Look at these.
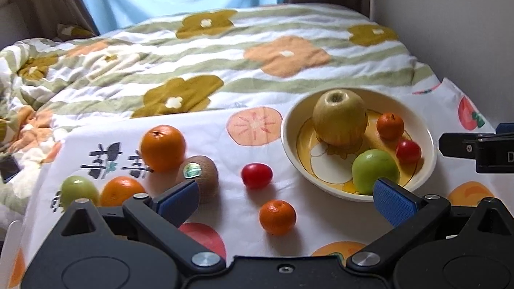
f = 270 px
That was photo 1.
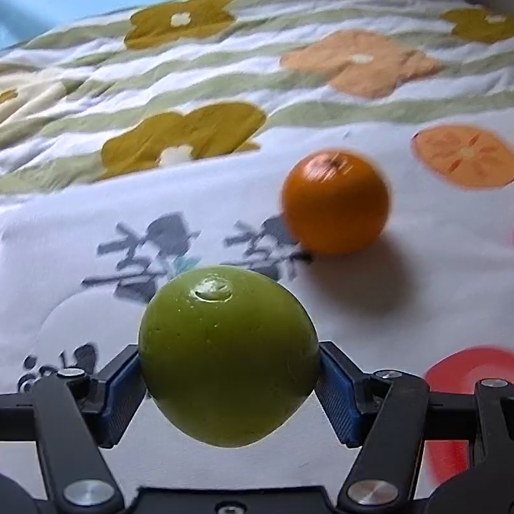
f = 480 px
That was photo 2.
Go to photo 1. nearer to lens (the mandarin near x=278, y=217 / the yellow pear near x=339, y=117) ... The mandarin.
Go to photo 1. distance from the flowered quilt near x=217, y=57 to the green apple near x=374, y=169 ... 76.9 cm.
